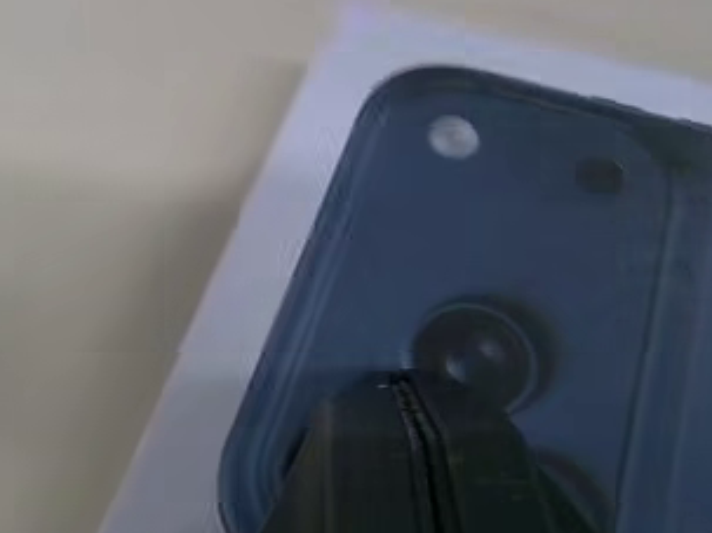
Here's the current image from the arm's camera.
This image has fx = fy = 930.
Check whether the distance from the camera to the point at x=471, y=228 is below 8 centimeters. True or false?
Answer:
False.
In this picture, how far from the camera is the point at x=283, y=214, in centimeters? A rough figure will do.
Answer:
12 centimeters from the camera.
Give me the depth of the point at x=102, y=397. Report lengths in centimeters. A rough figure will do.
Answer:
Maybe 12 centimeters.
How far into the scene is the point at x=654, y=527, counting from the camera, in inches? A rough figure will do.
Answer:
Close to 4 inches.
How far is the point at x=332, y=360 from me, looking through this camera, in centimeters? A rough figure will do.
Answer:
It's roughly 11 centimeters from the lens.
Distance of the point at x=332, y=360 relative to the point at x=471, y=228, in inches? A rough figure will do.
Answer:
The distance is about 1 inch.
